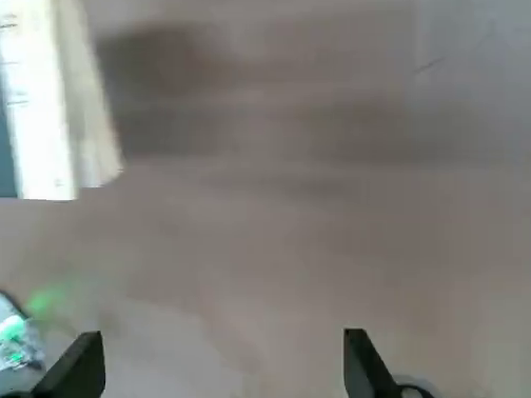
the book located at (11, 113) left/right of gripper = Left.
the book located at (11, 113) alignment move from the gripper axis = 202 mm to the left; 98 mm up.
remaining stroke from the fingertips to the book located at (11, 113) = 212 mm.
